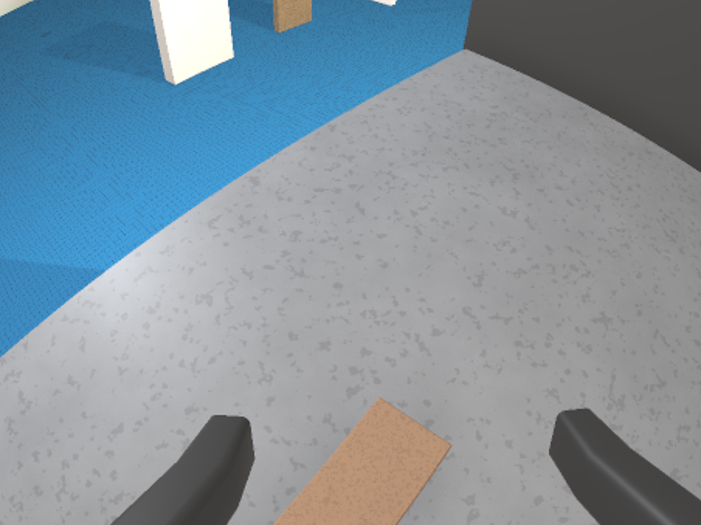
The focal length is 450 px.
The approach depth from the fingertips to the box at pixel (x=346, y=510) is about 5.9 cm.
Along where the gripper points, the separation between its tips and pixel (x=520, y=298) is 19.6 cm.
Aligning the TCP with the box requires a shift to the left.
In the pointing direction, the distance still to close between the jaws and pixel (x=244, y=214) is 24.2 cm.
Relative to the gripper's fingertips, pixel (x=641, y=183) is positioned 26.3 cm to the right, 5.2 cm up and 30.9 cm forward.
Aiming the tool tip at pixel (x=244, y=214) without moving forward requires 9.4 cm to the left and 2.2 cm up.
